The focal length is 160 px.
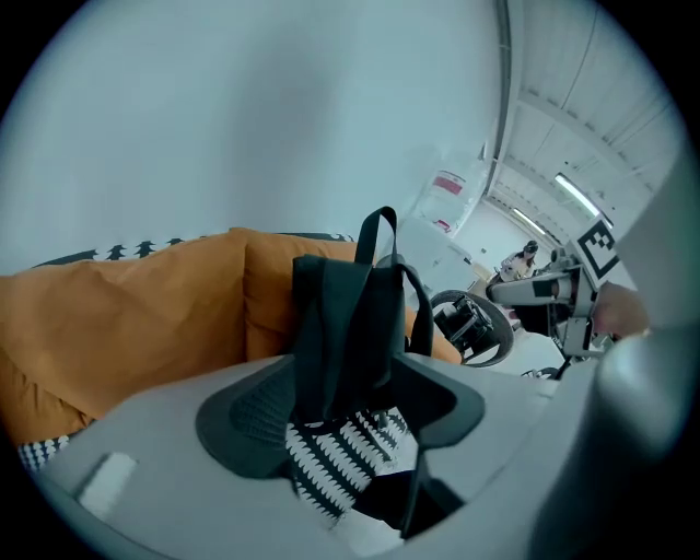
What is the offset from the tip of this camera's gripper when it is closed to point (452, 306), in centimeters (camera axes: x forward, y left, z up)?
(70.7, -56.8, -10.6)

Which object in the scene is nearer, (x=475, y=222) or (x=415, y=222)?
(x=415, y=222)

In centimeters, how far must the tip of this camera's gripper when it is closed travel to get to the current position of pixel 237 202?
42.4

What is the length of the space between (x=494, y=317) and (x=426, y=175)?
94.3 cm

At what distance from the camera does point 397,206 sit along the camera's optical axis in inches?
33.78

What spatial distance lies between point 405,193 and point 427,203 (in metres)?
0.191

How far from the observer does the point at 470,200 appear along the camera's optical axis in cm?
78.7

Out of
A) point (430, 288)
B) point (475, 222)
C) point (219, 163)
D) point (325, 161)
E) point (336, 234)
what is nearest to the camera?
point (219, 163)

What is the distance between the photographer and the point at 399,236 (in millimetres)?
1007

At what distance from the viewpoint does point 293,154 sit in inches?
13.75

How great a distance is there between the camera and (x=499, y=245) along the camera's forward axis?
413.4 cm

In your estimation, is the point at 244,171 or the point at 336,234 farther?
the point at 336,234

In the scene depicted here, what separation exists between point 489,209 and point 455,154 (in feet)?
16.839

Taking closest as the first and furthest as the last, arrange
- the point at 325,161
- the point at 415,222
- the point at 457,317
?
the point at 325,161 < the point at 457,317 < the point at 415,222

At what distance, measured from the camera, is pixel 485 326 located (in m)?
0.678

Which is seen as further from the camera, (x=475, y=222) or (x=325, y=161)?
(x=475, y=222)

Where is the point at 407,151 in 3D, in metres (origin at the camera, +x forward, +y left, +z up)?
(0.615, -0.269, 0.574)

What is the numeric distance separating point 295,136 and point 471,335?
1.070m

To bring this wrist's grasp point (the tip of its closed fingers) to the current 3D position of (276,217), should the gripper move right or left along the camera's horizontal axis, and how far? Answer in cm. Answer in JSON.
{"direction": "left", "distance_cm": 21.3}

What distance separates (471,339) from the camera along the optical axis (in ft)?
2.357

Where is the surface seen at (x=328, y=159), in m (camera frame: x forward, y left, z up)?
(0.423, 0.057, 0.351)

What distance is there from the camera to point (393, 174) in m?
0.662

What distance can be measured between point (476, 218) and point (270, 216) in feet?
19.726

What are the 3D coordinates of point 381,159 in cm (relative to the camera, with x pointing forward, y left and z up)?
(55.4, -12.9, 46.3)

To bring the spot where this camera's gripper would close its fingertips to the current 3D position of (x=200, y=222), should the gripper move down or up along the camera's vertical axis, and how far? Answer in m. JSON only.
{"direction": "up", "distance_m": 0.181}

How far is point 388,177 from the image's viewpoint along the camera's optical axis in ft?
2.166

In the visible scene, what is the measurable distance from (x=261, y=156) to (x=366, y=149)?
358 millimetres
